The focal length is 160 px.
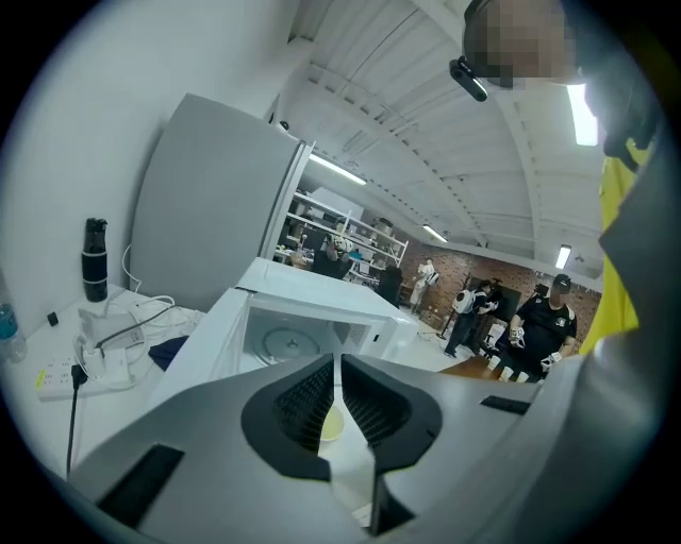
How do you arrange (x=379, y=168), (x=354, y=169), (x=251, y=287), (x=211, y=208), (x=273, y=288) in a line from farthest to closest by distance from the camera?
(x=354, y=169), (x=379, y=168), (x=211, y=208), (x=273, y=288), (x=251, y=287)

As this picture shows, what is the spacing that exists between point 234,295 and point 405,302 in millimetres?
5329

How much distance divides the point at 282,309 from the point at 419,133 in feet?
8.223

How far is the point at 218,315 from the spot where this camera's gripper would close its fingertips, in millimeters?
166

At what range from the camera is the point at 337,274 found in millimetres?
2051

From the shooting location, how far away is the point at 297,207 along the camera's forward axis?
10.344 feet

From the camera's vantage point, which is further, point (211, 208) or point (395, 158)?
point (395, 158)

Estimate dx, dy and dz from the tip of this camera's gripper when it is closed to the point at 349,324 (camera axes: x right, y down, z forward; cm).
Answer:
(1.9, 10.5, 36.5)

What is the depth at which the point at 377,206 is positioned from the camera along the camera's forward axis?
4.125m

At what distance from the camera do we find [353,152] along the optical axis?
253.2 cm

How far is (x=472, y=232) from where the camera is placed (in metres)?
3.313

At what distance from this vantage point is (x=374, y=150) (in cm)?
228.7

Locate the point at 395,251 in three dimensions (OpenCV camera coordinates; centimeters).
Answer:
(153.8, -60.5, 435.7)

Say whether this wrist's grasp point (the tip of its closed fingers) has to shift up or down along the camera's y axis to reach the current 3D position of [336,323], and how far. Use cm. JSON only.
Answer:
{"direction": "down", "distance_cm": 12.3}

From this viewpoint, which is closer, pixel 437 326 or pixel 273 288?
pixel 273 288

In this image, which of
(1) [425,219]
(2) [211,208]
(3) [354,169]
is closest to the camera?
(2) [211,208]

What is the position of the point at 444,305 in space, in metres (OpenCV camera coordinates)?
(3.206, 1.016, 4.419)

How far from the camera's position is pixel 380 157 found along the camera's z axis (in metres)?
2.435

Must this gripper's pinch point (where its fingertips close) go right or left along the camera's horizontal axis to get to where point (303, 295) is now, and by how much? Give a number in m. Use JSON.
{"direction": "left", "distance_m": 0.085}

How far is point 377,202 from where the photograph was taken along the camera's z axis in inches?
160.69

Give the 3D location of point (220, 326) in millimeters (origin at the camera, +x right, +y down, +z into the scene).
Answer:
(-133, 60, 149)

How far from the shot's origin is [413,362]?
2.173 metres

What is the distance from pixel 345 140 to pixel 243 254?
2.804m

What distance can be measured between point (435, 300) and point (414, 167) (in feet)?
13.543

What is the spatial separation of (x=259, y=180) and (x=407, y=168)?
2.862m

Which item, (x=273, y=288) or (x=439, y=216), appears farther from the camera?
(x=439, y=216)

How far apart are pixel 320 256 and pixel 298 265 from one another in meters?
0.450
